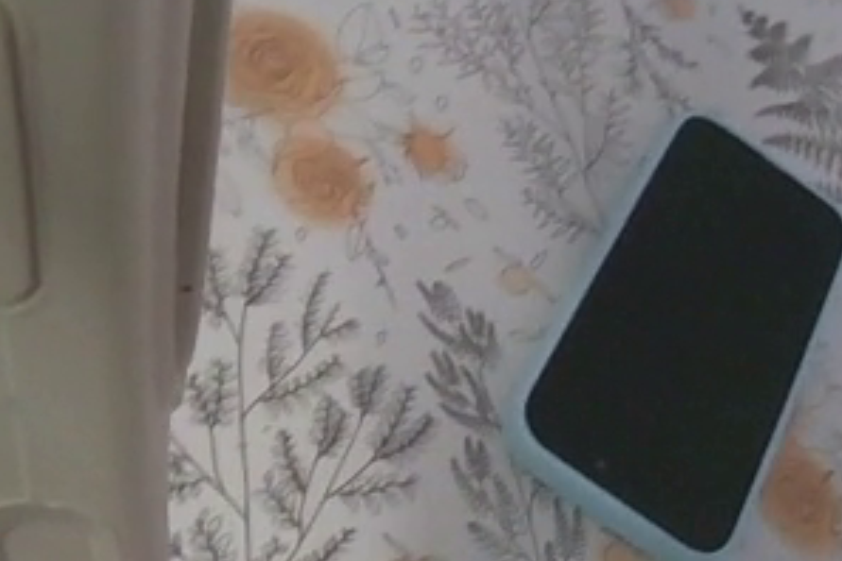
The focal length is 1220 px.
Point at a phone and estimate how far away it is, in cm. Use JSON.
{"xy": [684, 332], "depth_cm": 36.7}
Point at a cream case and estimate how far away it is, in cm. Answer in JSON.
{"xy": [26, 35], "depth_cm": 5.4}
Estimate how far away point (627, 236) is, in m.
0.376
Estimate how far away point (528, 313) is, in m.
0.365
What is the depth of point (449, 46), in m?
0.402
